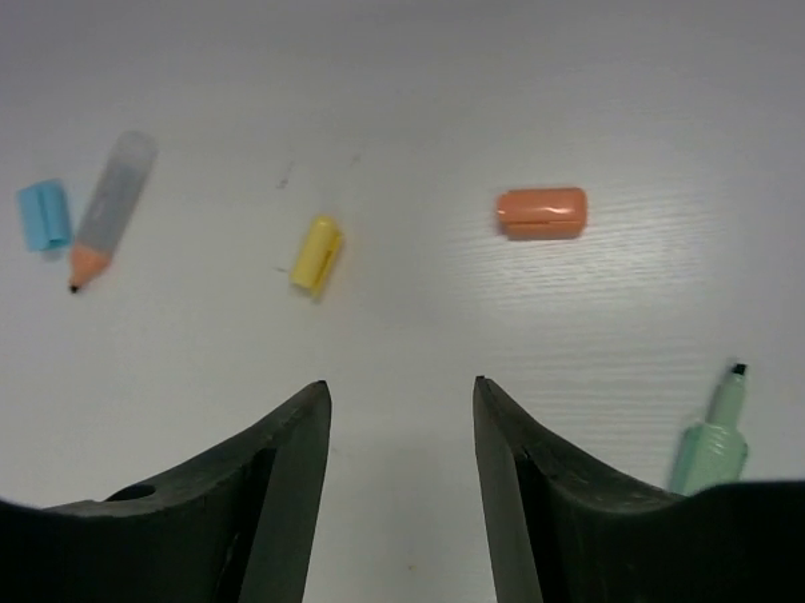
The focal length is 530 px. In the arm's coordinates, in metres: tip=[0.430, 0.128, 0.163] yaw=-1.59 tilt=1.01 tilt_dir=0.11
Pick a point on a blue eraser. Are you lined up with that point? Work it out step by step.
Blue eraser: at (44, 212)
Where the gripper would land if lowered vertically: (462, 390)
Gap right in the image ≈ -0.253 m
Gap up in the image ≈ 0.111 m
Image right, in the arm's axes = (cos(yaw), sin(yaw)) = (cos(-1.59), sin(-1.59)) = (-0.019, -1.000)
Image up, in the arm's axes = (-sin(yaw), cos(yaw)) = (1.000, -0.019)
Move = gap right × image right + gap up × image up = -0.253 × (-0.019, -1.000) + 0.111 × (1.000, -0.019) = (0.116, 0.251) m
New position = tip + move = (0.430, 0.128) + (0.116, 0.251) = (0.546, 0.379) m
Length of the move = √(0.116² + 0.251²) = 0.277 m
Lined up (within 0.02 m)? 0.277 ≥ 0.02, so no
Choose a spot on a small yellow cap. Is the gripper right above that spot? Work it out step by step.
Small yellow cap: at (323, 240)
Where the gripper would land if lowered vertically: (462, 390)
Gap right in the image ≈ -0.069 m
Gap up in the image ≈ 0.080 m
Image right, in the arm's axes = (cos(yaw), sin(yaw)) = (cos(-1.59), sin(-1.59)) = (-0.019, -1.000)
Image up, in the arm's axes = (-sin(yaw), cos(yaw)) = (1.000, -0.019)
Move = gap right × image right + gap up × image up = -0.069 × (-0.019, -1.000) + 0.080 × (1.000, -0.019) = (0.081, 0.067) m
New position = tip + move = (0.430, 0.128) + (0.081, 0.067) = (0.511, 0.195) m
Length of the move = √(0.081² + 0.067²) = 0.105 m
Lined up (within 0.02 m)? 0.105 ≥ 0.02, so no
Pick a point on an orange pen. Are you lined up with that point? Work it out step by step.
Orange pen: at (112, 203)
Where the gripper would land if lowered vertically: (462, 390)
Gap right in the image ≈ -0.209 m
Gap up in the image ≈ 0.115 m
Image right, in the arm's axes = (cos(yaw), sin(yaw)) = (cos(-1.59), sin(-1.59)) = (-0.019, -1.000)
Image up, in the arm's axes = (-sin(yaw), cos(yaw)) = (1.000, -0.019)
Move = gap right × image right + gap up × image up = -0.209 × (-0.019, -1.000) + 0.115 × (1.000, -0.019) = (0.119, 0.207) m
New position = tip + move = (0.430, 0.128) + (0.119, 0.207) = (0.549, 0.335) m
Length of the move = √(0.119² + 0.207²) = 0.239 m
Lined up (within 0.02 m)? 0.239 ≥ 0.02, so no
